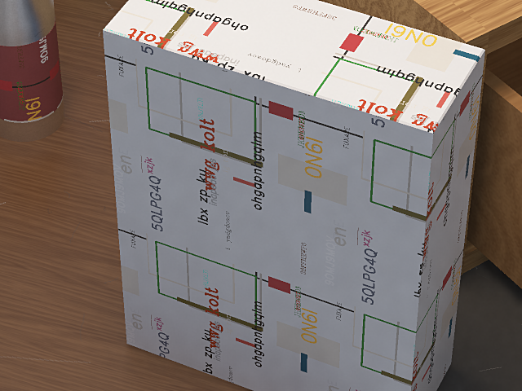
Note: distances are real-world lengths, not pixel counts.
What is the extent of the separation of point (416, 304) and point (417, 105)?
107 millimetres

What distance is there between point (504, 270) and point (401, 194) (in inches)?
7.73

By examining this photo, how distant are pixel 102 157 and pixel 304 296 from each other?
0.768ft

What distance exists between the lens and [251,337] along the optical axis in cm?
90.7

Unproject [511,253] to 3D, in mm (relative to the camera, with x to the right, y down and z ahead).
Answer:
(131, 30, 961)

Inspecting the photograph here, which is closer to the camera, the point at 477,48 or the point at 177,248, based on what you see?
the point at 477,48

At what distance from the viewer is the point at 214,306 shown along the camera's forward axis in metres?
0.90

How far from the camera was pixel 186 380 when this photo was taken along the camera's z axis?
0.94 metres

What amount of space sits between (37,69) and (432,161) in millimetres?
333

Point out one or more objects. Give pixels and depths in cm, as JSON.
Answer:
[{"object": "box", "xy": [290, 191], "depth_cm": 82.5}]

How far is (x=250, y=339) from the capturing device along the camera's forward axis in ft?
2.98

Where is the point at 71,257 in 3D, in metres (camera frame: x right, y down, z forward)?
(-0.104, 0.034, 1.004)

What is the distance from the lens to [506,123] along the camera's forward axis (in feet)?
3.00

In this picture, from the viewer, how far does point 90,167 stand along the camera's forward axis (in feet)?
3.46

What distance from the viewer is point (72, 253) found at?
1.01m

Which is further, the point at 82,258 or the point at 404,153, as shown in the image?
the point at 82,258

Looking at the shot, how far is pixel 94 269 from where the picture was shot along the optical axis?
997 mm

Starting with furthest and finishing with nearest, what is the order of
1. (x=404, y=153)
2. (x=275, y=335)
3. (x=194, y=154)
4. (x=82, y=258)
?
(x=82, y=258) > (x=275, y=335) > (x=194, y=154) > (x=404, y=153)
